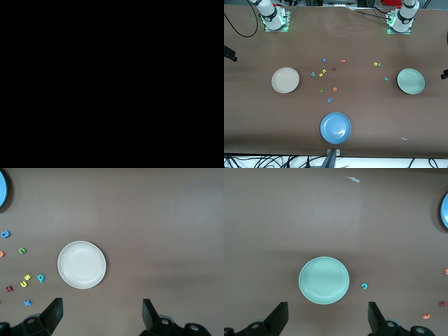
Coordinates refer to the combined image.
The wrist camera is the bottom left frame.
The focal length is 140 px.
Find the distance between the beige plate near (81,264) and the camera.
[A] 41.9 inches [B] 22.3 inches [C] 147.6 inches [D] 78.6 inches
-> B
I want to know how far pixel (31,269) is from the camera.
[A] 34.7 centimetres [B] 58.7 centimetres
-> B
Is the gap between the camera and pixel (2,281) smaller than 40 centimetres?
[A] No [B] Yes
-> A
